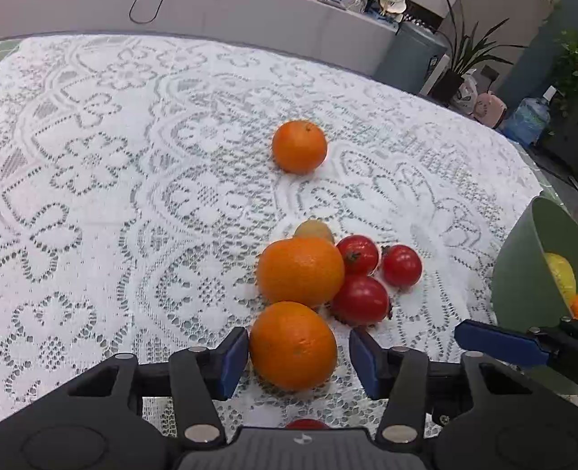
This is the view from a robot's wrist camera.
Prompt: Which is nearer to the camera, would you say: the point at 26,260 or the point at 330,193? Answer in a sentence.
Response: The point at 26,260 sits closer.

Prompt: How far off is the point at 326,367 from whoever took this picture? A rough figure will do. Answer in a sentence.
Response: I'd say 0.14 m.

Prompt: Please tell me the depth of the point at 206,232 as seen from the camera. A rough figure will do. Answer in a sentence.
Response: I'd estimate 0.21 m.

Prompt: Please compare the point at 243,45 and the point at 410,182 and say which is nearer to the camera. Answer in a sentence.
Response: It's the point at 410,182.

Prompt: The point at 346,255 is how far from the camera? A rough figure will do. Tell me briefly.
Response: Estimated at 0.20 m.

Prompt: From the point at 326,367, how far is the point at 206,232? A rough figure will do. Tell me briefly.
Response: Approximately 0.12 m.

